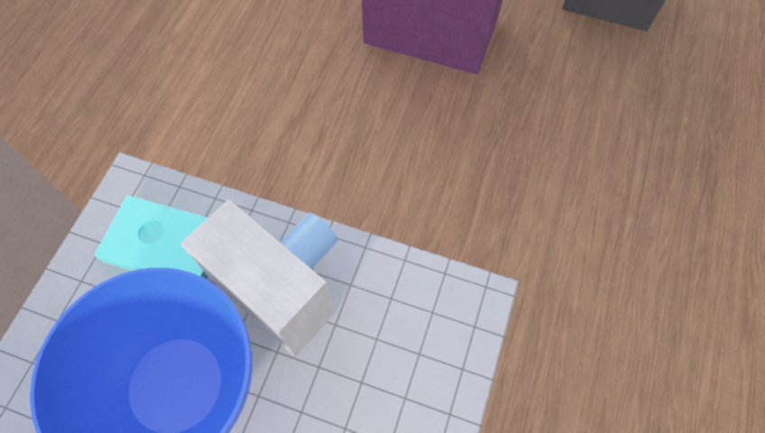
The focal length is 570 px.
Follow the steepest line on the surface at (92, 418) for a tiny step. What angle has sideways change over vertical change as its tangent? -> 33 degrees
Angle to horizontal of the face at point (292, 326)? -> 90 degrees
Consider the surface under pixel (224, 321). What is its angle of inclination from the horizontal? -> 60 degrees
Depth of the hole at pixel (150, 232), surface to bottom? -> 5 mm
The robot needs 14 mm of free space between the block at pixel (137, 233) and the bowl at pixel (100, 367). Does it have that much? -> yes
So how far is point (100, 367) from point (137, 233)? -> 171 mm
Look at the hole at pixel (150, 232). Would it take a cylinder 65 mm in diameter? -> no
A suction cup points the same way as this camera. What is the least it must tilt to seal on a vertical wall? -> 65 degrees
